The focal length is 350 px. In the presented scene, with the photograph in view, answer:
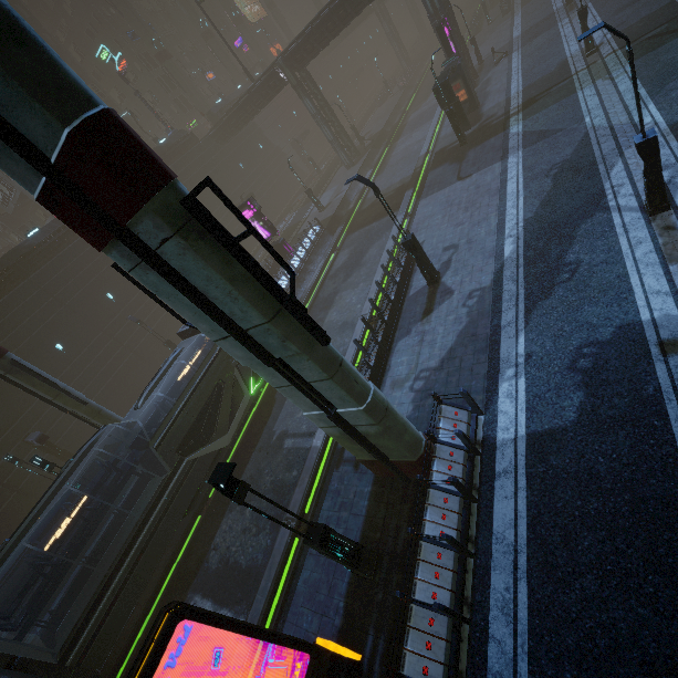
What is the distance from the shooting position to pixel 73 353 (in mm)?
27951

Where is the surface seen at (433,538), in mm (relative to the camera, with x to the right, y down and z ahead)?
(2061, 4350, 7742)

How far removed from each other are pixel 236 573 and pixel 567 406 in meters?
12.7

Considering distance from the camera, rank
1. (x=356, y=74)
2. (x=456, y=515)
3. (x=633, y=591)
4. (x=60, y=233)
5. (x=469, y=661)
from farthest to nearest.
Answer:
(x=356, y=74), (x=60, y=233), (x=456, y=515), (x=469, y=661), (x=633, y=591)

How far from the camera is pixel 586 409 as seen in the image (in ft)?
27.7

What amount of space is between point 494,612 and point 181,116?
6393cm

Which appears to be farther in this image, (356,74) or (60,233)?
(356,74)

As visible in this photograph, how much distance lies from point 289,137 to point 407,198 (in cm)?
3654

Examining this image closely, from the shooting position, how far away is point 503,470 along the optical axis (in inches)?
343

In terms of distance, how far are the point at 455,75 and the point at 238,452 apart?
29.9 m

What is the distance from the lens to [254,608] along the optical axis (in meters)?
10.9

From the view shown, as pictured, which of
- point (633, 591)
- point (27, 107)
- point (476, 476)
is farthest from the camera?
point (476, 476)

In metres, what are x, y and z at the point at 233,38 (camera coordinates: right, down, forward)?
(-18.48, -53.05, 62.31)

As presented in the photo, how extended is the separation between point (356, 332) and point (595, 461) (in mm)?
11401

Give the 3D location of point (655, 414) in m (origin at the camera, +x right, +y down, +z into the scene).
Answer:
(6.81, 1.61, 7.54)

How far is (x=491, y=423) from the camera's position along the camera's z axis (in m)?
9.71

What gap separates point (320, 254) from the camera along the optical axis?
29.1 meters

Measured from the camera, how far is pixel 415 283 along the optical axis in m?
16.6

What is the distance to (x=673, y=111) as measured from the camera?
44.0ft

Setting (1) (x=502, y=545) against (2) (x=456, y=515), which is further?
(2) (x=456, y=515)

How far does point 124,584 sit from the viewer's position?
42.0ft

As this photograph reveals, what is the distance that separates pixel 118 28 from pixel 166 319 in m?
42.5

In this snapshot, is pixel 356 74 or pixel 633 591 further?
pixel 356 74
